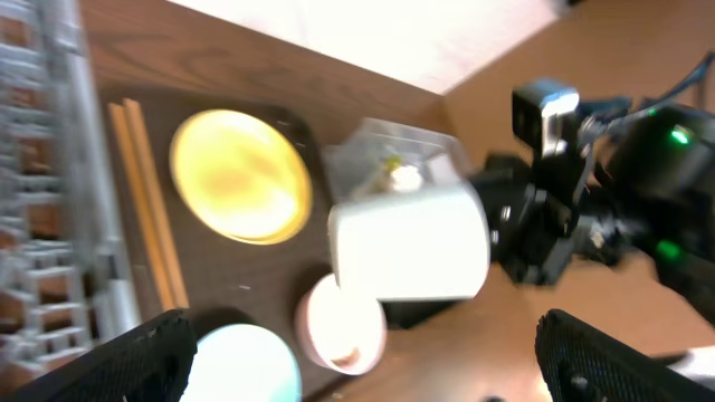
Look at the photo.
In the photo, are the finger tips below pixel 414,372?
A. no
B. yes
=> A
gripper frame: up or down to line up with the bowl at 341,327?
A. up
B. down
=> B
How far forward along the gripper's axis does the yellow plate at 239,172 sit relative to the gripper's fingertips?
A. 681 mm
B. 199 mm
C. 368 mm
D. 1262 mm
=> C
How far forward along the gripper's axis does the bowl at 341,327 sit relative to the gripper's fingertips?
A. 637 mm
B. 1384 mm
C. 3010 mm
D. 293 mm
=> D
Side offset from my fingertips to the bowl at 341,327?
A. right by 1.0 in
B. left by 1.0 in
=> B
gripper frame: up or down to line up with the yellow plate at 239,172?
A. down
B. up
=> A
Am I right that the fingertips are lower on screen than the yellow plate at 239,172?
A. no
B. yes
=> B
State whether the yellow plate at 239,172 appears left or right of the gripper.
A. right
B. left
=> B
